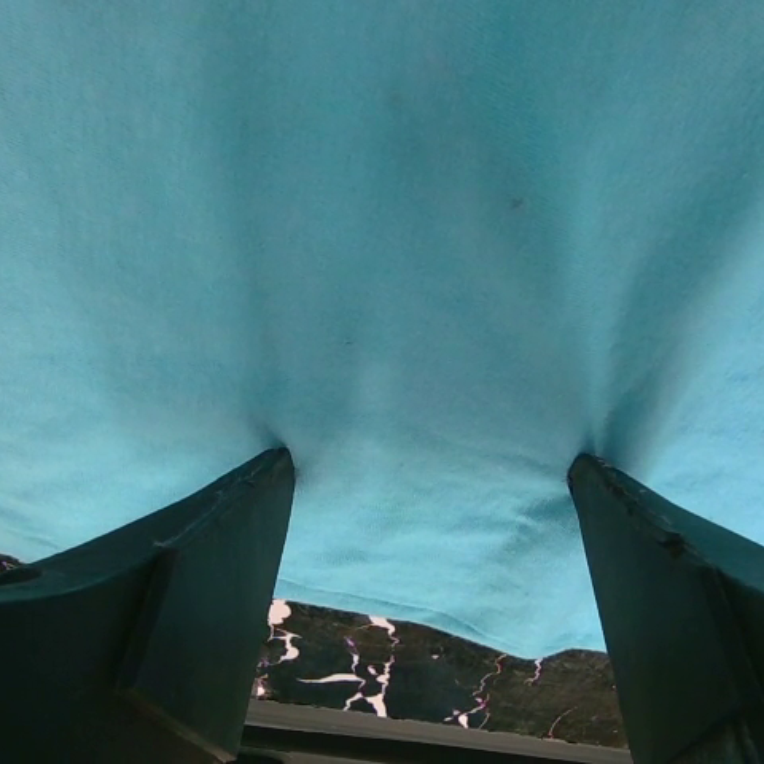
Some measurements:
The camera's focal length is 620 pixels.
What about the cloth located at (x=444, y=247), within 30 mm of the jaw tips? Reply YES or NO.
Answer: NO
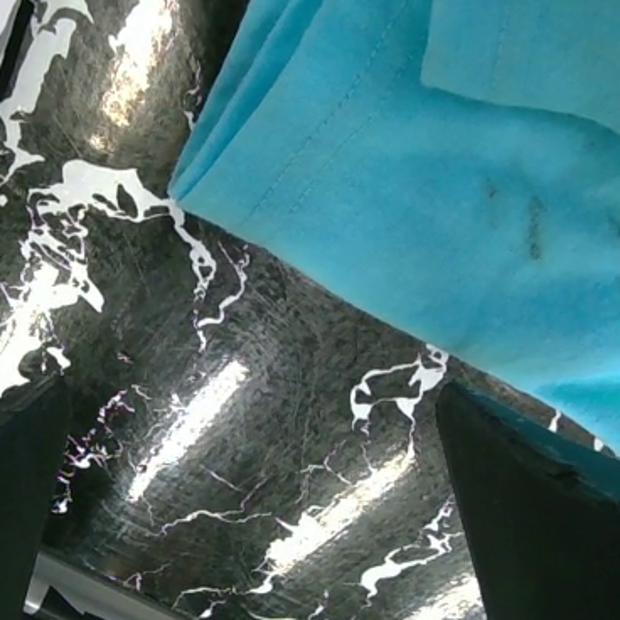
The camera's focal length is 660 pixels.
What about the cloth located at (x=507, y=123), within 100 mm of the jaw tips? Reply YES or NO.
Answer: YES
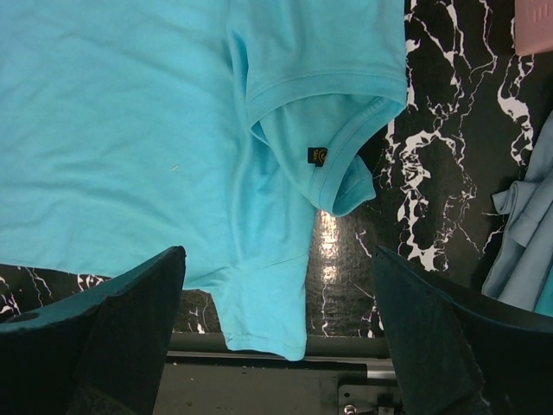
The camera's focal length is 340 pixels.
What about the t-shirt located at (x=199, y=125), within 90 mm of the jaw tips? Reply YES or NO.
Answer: NO
